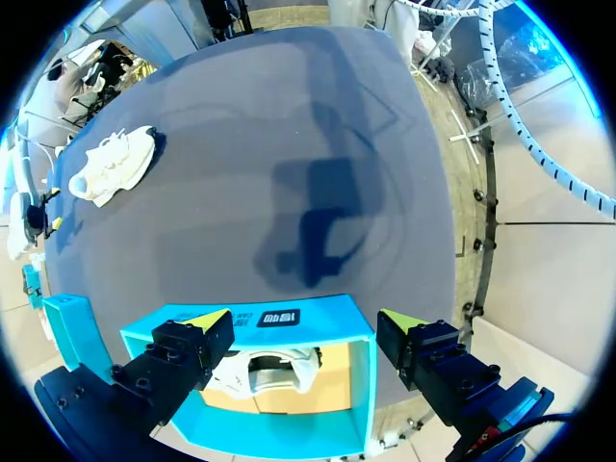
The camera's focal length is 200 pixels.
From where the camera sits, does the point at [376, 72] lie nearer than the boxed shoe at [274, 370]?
nope
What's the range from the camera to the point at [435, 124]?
1089 millimeters
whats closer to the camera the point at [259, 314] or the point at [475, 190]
the point at [259, 314]
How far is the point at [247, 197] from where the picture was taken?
327 millimeters
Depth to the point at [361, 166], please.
326 millimeters
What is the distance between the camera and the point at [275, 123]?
324 millimeters
